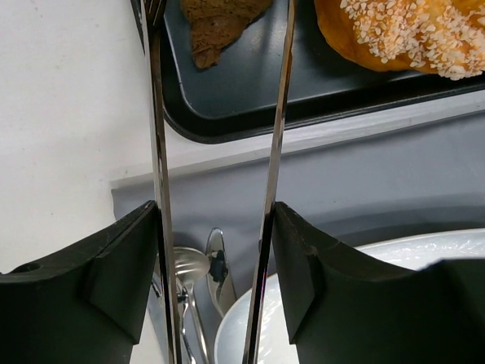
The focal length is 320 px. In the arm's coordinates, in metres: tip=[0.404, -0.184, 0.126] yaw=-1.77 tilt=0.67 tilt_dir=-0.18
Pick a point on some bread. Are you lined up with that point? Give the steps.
Bread: pixel (388, 21)
Going straight down, the gripper lands at: (221, 165)
Gap right in the image ≈ 0.087 m
Gap up in the image ≈ 0.088 m
Image right, in the arm's axes = (cos(yaw), sin(yaw)) = (cos(-1.77), sin(-1.77)) = (-0.198, -0.980)
Image up, in the arm's axes = (-sin(yaw), cos(yaw)) = (0.980, -0.198)
Move = gap right × image right + gap up × image up = 0.087 × (-0.198, -0.980) + 0.088 × (0.980, -0.198) = (0.069, -0.103) m
Target = tip + move = (0.404, -0.184) + (0.069, -0.103) = (0.473, -0.287) m
Length of the move = √(0.069² + (-0.103)²) = 0.124 m
Lined up (within 0.02 m)? 0.124 ≥ 0.02, so no
